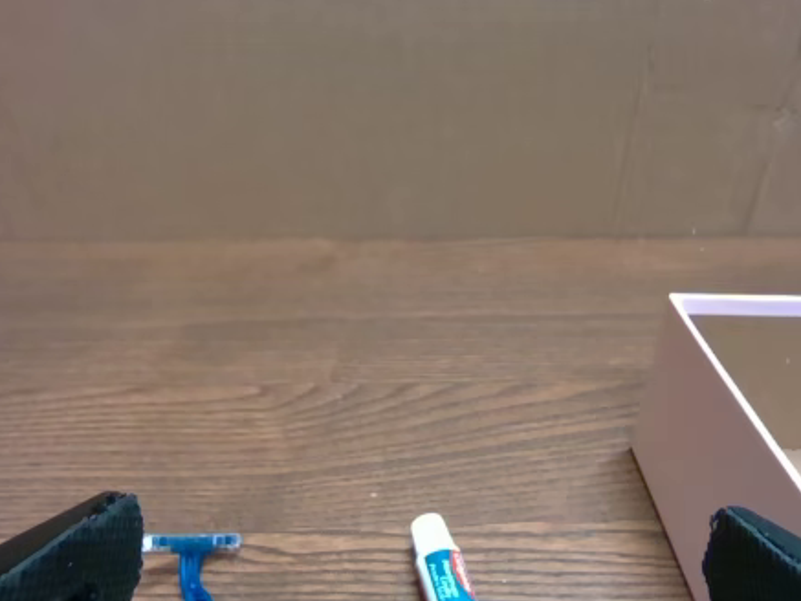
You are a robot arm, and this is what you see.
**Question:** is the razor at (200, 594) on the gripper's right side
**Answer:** nope

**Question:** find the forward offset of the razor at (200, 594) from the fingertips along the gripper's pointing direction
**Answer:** About 10.7 cm along the axis.

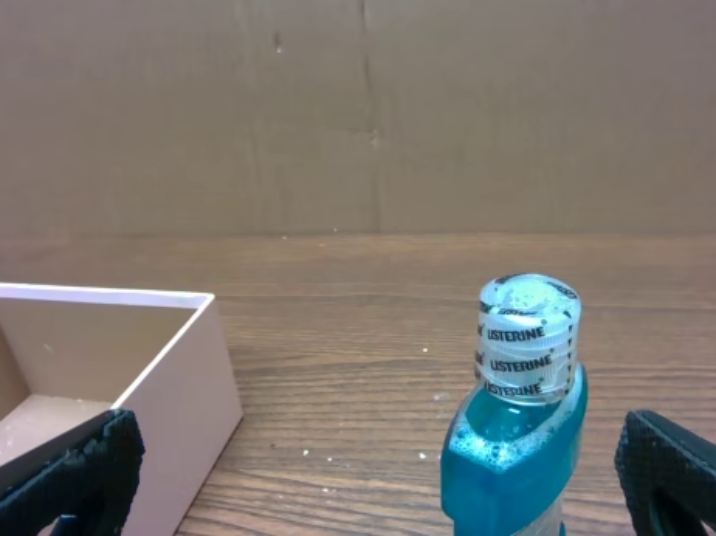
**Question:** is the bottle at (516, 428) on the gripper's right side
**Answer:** yep

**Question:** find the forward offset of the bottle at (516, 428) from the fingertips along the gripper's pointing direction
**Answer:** About 4.8 cm along the axis.

